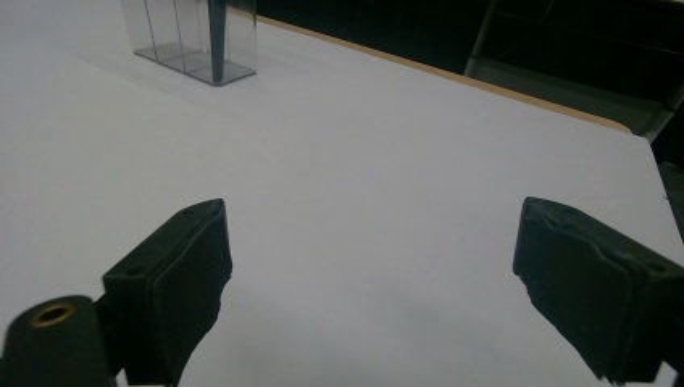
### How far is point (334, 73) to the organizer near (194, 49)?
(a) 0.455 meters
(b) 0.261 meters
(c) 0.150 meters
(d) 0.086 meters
(c) 0.150 meters

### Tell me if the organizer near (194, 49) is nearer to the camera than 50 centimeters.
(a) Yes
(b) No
(a) Yes

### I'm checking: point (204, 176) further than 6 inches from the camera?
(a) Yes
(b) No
(a) Yes

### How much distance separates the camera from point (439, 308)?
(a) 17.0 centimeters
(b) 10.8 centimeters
(a) 17.0 centimeters

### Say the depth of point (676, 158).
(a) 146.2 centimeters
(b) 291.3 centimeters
(a) 146.2 centimeters

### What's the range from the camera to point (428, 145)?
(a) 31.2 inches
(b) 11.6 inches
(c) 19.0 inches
(b) 11.6 inches

